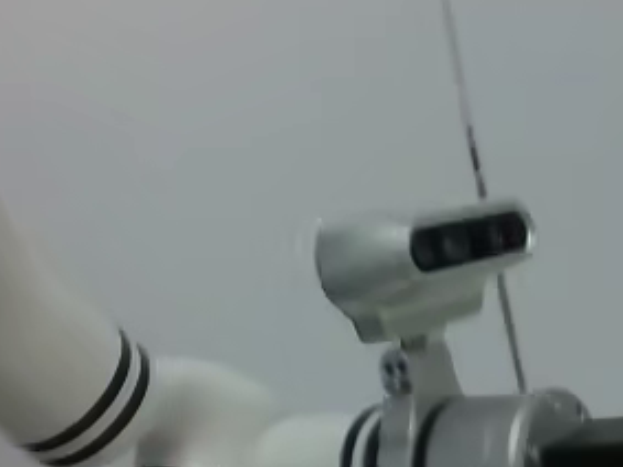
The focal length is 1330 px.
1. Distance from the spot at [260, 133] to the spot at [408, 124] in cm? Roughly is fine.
It's about 9 centimetres.
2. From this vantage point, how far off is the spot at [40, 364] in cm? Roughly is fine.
The spot at [40, 364] sits about 59 centimetres away.
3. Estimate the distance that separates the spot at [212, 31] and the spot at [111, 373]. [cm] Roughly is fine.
Straight line: 32 centimetres.
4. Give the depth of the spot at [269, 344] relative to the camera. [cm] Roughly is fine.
Somewhere near 87 centimetres.
